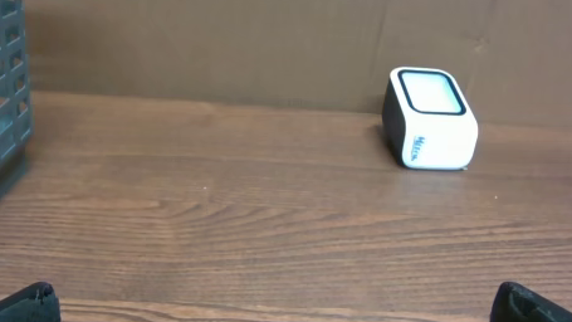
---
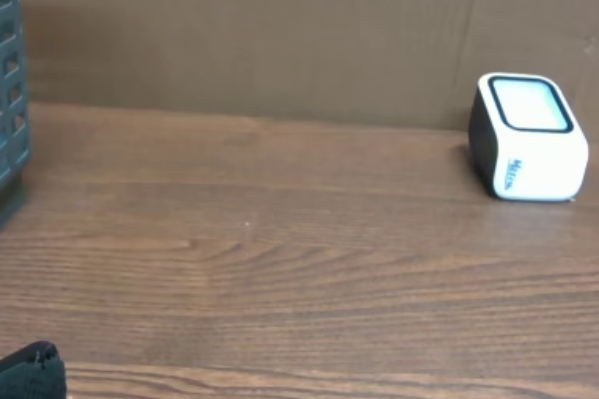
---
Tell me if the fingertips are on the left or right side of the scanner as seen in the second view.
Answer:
left
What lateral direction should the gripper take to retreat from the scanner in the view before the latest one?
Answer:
left
